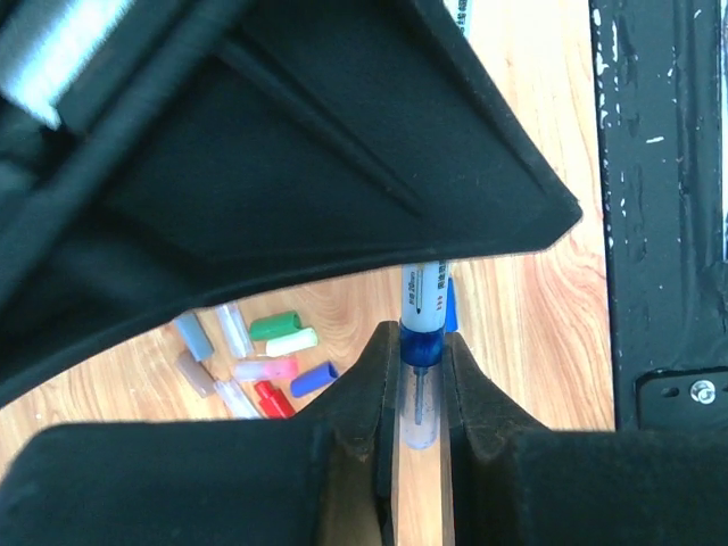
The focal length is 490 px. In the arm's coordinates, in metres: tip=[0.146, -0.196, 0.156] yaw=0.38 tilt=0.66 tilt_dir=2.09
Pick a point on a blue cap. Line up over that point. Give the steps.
Blue cap: at (306, 381)
Going straight down, the gripper lands at: (451, 255)
Gap right in the picture ≈ -0.089 m
Gap up in the picture ≈ -0.084 m
Picture right, in the arm's axes = (cos(yaw), sin(yaw)) = (cos(0.38), sin(0.38)) = (0.929, 0.371)
Picture up, in the arm's axes = (-sin(yaw), cos(yaw)) = (-0.371, 0.929)
Move = gap right · picture right + gap up · picture up = -0.089 · (0.929, 0.371) + (-0.084) · (-0.371, 0.929) = (-0.052, -0.111) m
Target = tip + move = (0.146, -0.196) + (-0.052, -0.111) = (0.094, -0.307) m
Distance to move = √((-0.052)² + (-0.111)²) = 0.123 m
Lined up to begin with (within 0.02 m)? 0.123 ≥ 0.02, so no
